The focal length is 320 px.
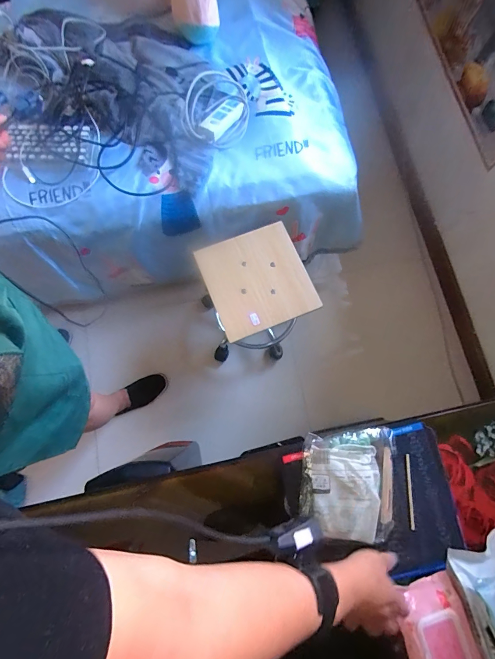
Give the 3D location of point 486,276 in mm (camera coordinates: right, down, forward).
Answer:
(893, -197, 1202)

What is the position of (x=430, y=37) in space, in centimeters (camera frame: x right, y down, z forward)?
(70.7, -112.9, 124.4)

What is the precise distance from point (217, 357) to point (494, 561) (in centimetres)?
94.5

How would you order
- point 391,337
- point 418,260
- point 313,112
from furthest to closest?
point 391,337
point 418,260
point 313,112

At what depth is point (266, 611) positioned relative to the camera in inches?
11.47

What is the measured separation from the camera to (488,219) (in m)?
1.161

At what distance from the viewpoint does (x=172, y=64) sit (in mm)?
917

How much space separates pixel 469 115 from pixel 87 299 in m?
1.513

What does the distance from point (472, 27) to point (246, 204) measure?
0.989 m

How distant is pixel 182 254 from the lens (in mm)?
1045

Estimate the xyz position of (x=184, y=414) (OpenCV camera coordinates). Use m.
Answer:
(-0.244, 0.328, 1.247)

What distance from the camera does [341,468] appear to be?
1.609ft

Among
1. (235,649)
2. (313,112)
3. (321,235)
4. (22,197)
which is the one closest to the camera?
(235,649)

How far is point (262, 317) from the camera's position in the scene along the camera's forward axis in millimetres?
899

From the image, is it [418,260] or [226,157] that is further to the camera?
[418,260]

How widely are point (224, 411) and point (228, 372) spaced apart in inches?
6.02

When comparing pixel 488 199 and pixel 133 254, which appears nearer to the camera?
pixel 133 254

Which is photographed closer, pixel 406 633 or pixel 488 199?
pixel 406 633

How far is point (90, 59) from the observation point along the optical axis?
2.793 ft

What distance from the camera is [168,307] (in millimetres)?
1292

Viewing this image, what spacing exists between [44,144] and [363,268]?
1.555m

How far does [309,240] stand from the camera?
1148 millimetres

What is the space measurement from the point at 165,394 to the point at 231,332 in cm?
52.3
